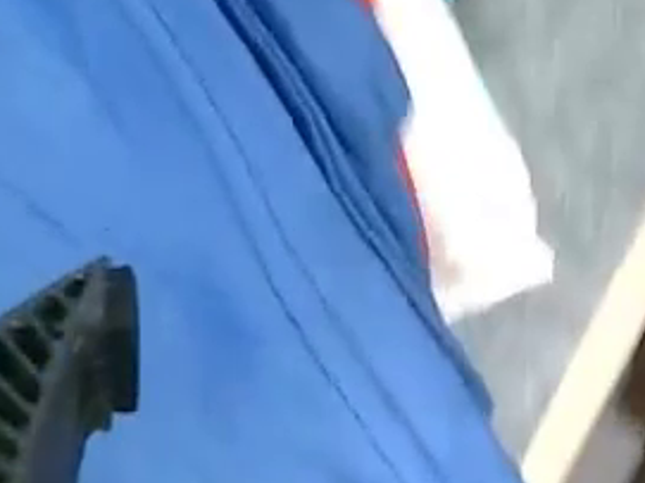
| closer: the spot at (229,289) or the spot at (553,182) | spot at (229,289) |
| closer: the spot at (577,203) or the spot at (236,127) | spot at (236,127) |
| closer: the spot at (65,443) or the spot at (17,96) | spot at (65,443) |
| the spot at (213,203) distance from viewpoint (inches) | 9 |
